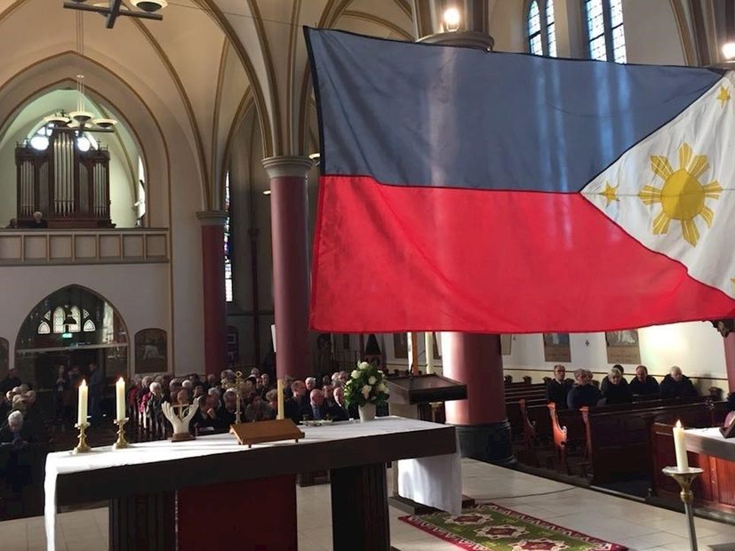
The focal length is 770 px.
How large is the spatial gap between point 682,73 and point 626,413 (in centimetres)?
593

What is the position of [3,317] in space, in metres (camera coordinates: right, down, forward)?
(-9.02, 1.05, 19.28)

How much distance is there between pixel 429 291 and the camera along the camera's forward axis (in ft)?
11.7

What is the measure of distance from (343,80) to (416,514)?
4923mm

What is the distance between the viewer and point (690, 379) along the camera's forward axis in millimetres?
12882

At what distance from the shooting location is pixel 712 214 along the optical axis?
4099mm

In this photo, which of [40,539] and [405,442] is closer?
[405,442]

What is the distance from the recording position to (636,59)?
1377 centimetres

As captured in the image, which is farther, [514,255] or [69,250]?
[69,250]

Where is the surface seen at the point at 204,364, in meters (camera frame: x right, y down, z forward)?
(-4.34, 2.39, 20.65)

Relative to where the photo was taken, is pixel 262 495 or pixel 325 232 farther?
pixel 262 495

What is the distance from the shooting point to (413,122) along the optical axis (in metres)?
3.63

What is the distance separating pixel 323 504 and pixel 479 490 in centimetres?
167

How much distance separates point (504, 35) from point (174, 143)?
936 centimetres

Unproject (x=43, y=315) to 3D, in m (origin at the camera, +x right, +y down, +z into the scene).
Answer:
(-8.62, 1.05, 20.67)

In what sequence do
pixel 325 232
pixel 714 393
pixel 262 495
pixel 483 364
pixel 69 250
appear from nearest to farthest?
pixel 325 232
pixel 262 495
pixel 483 364
pixel 714 393
pixel 69 250

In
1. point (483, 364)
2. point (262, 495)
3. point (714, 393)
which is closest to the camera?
point (262, 495)

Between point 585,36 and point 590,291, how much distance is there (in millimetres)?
12779

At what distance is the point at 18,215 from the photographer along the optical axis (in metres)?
21.2

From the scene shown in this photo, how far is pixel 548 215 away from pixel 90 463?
284 cm

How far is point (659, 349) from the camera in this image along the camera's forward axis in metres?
13.5

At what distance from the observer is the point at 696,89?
4225 millimetres

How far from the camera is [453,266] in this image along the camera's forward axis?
3.64 metres
